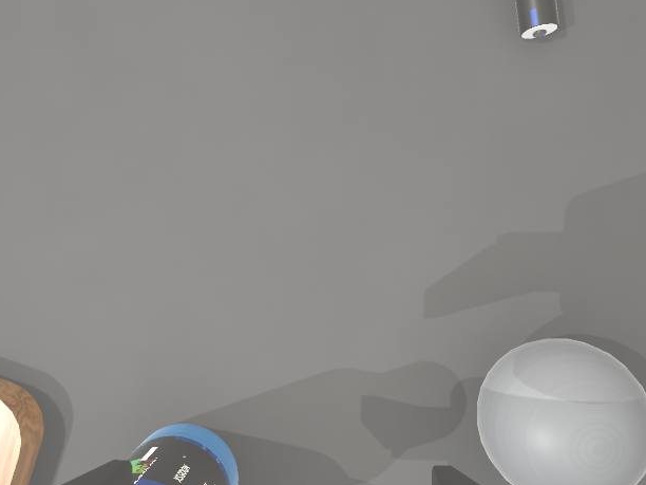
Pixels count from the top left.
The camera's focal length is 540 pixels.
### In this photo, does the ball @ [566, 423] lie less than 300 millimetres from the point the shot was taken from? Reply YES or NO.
YES

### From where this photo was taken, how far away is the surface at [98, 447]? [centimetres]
22.5 centimetres

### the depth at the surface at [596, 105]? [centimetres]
21.9 centimetres

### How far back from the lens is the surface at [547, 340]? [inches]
7.5 inches

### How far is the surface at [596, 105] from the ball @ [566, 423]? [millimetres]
127 millimetres

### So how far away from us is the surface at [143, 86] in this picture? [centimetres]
22.6 centimetres

